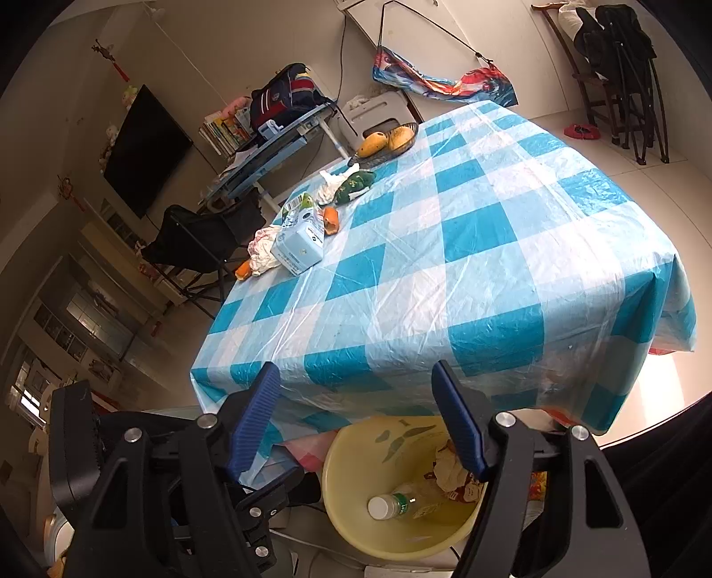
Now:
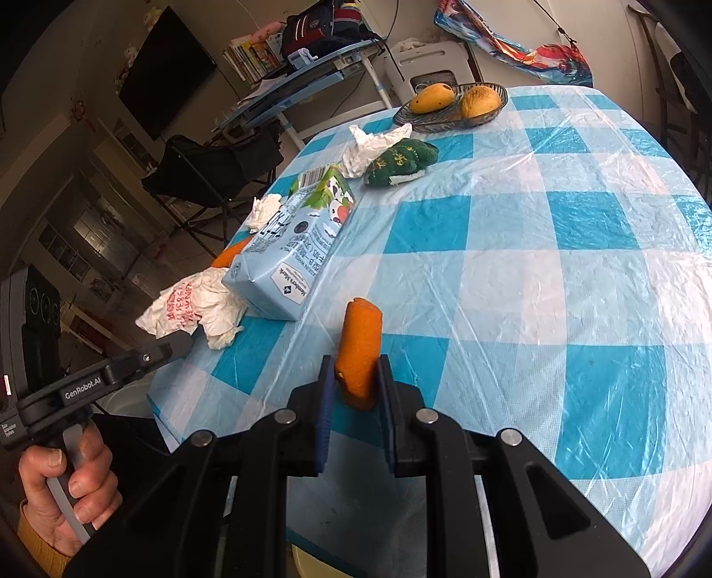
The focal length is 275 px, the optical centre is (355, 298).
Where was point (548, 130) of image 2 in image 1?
[444, 141]
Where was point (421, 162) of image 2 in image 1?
[365, 182]
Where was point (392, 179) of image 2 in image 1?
[350, 195]
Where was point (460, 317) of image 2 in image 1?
[390, 234]
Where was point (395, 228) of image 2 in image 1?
[355, 217]
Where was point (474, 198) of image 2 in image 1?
[396, 191]
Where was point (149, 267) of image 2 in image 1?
[145, 349]
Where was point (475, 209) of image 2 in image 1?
[396, 196]
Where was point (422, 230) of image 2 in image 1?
[369, 213]
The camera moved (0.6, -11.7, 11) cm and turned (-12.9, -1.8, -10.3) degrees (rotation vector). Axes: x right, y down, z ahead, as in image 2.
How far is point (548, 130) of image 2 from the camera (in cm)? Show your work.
Match in image 1: (444, 141)
Lens distortion: too large to triangulate
Estimated depth ≈ 17.1 cm
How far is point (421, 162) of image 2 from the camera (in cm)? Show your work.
Match in image 1: (365, 182)
Lens distortion: too large to triangulate
Estimated depth ≈ 19.7 cm
